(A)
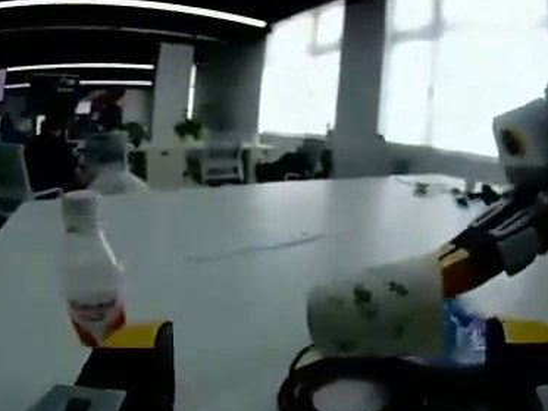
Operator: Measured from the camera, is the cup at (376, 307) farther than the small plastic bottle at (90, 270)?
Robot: no
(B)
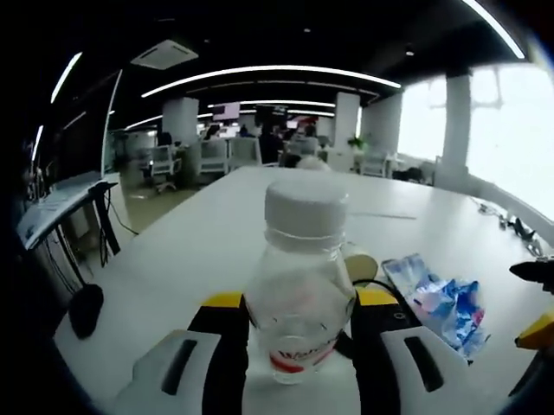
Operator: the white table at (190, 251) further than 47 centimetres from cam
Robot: no
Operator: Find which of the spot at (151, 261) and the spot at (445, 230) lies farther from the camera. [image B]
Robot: spot at (445, 230)
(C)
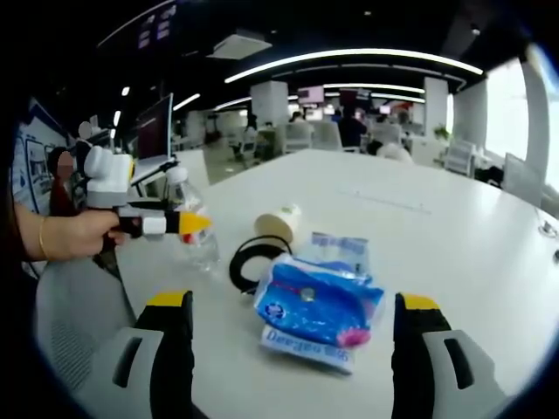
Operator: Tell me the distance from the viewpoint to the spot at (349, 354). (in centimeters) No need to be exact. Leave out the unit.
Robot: 14
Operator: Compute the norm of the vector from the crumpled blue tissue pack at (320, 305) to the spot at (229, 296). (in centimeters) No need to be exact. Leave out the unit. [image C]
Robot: 14
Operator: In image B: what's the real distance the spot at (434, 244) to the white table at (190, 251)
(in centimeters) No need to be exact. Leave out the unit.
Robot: 54
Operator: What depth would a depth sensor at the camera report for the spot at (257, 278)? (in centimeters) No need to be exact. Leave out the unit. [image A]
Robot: 47
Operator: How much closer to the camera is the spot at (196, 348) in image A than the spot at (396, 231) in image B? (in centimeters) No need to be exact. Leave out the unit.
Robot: 11
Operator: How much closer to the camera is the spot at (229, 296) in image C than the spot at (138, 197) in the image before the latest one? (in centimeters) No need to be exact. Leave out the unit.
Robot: 235
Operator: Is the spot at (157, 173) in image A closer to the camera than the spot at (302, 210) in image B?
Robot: no
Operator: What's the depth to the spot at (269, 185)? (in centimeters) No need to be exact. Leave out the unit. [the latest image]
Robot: 62
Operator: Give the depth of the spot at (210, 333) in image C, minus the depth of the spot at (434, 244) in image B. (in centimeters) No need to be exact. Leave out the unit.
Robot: -17
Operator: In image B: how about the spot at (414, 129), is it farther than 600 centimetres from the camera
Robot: no
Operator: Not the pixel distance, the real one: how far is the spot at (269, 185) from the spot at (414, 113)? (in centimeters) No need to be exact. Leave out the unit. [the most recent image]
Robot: 564
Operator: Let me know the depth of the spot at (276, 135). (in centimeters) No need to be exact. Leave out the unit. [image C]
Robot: 336
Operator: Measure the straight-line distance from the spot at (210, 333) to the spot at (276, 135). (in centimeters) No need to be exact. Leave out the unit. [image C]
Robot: 358
